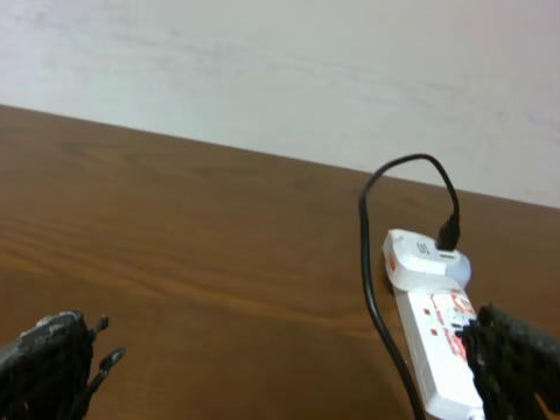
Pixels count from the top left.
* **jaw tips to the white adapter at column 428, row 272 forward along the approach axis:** 21.9 centimeters
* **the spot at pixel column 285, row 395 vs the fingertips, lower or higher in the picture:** lower
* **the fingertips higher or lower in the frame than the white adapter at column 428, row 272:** lower
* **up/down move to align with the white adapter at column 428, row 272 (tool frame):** down: 12.5 centimeters
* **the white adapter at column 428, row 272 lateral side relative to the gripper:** right
